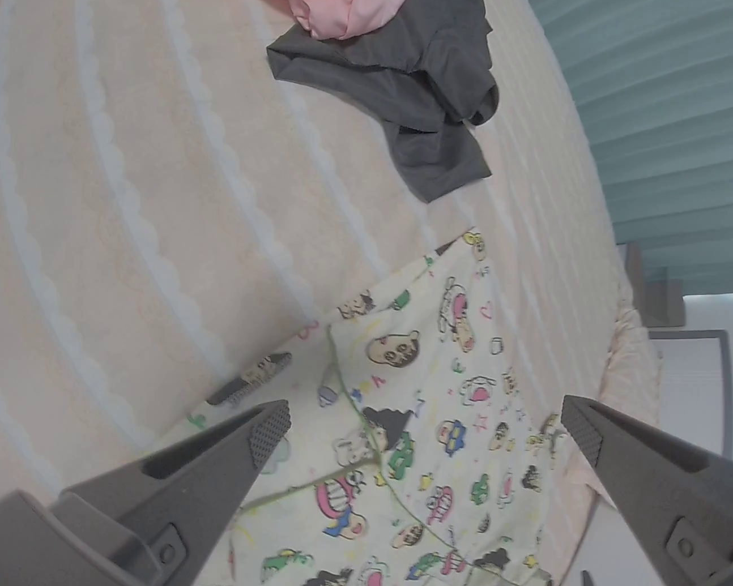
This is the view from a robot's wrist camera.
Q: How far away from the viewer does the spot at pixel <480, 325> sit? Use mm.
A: 336 millimeters
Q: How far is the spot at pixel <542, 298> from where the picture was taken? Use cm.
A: 45.4 centimeters
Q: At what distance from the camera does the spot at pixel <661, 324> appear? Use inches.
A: 37.2 inches
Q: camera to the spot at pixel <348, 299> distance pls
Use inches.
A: 10.0 inches
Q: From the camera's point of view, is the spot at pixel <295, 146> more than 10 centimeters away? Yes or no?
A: yes
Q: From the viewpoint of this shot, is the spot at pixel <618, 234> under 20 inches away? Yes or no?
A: no
